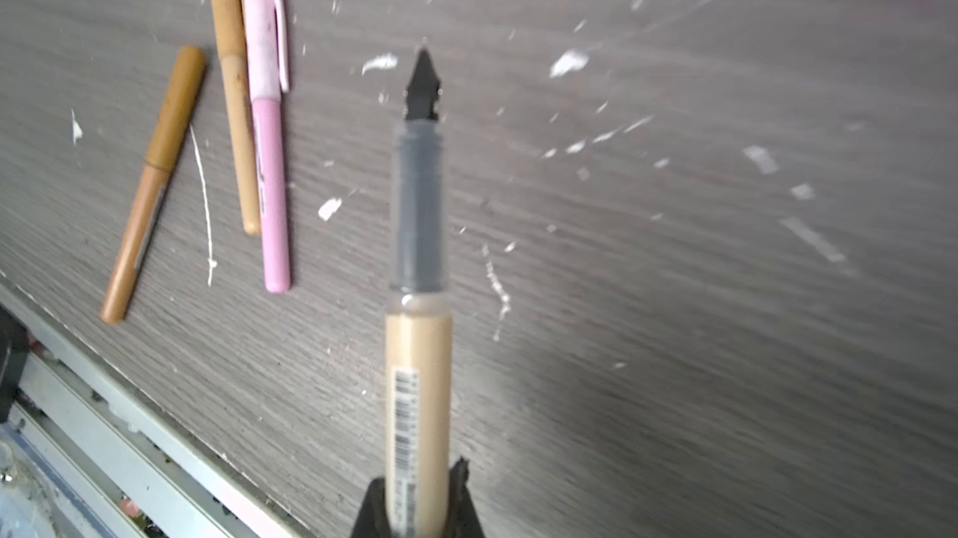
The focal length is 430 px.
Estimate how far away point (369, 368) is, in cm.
17.2
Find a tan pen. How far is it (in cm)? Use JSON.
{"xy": [190, 61], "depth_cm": 21.4}
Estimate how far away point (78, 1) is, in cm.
27.3
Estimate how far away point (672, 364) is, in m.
0.132
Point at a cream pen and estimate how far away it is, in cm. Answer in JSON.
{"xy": [410, 410], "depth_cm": 7.4}
